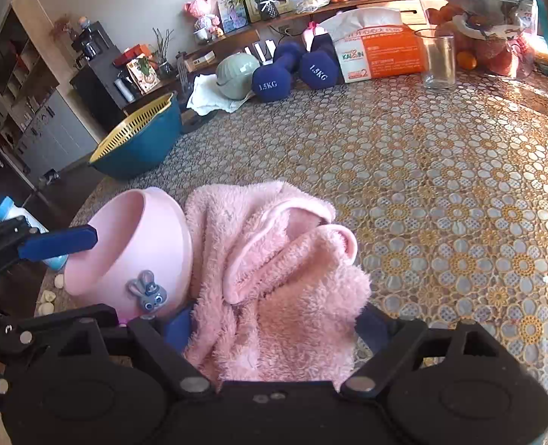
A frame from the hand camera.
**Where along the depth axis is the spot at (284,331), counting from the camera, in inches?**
I'd estimate 4 in.

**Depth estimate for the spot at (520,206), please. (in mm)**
I'd estimate 153 mm.

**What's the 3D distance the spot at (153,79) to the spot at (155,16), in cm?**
Roughly 55 cm.

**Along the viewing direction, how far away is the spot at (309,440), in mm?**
About 39 mm from the camera.

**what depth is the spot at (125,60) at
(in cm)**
180 cm, roughly.

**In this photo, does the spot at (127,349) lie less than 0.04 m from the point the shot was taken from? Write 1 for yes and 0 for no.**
0

